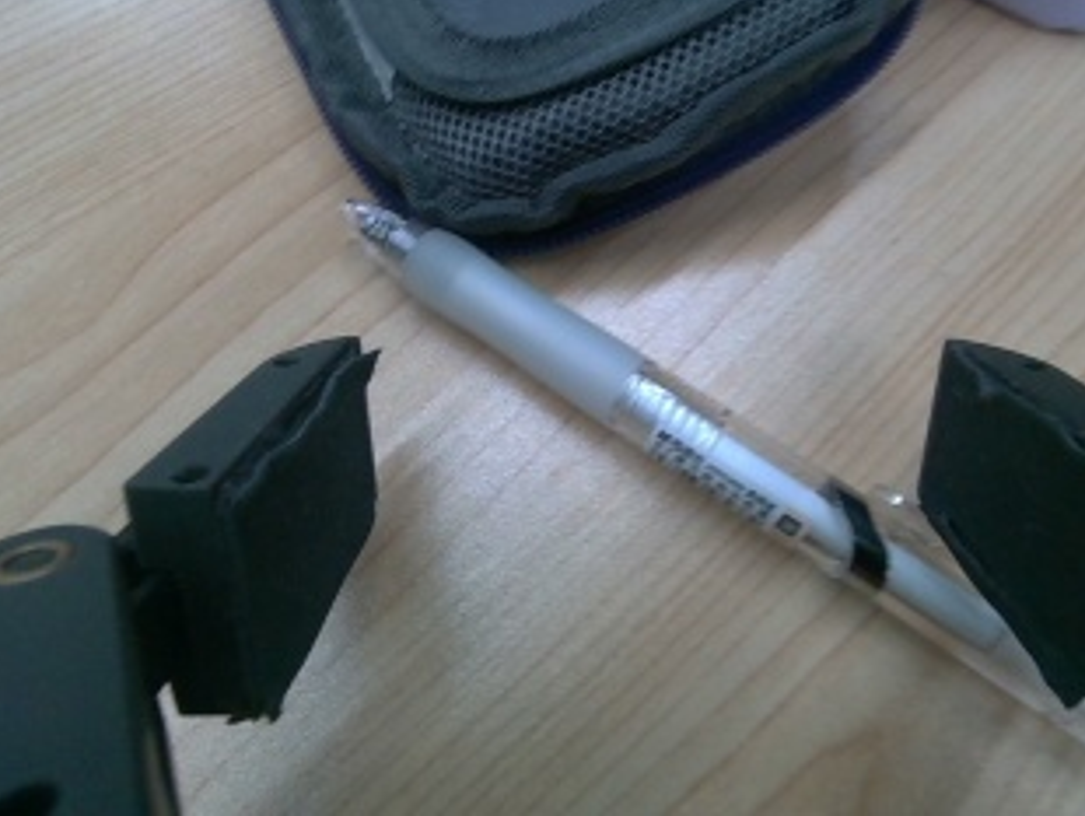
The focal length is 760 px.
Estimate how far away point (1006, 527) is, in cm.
8.2
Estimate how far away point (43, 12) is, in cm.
14.3
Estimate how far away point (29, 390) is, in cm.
11.5
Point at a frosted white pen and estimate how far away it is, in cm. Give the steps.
Position in the image: (533, 330)
Edges: (346, 205), (998, 640)
Apparent size = √((998 − 346)² + (640 − 205)²) = 784 px
Actual size ≈ 11.5 cm
Distance = focal length × actual size / apparent size = 760 × 11.5 / 784 = 11.1 cm
